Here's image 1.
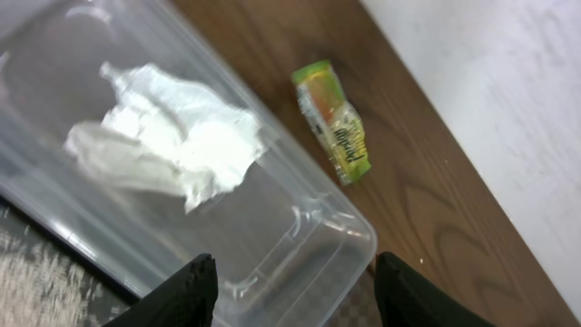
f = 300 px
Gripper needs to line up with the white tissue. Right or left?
Left.
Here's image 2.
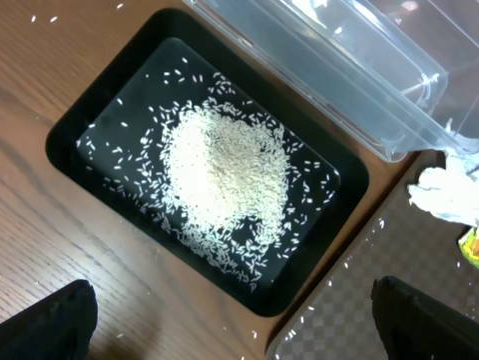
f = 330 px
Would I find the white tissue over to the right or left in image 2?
Right.
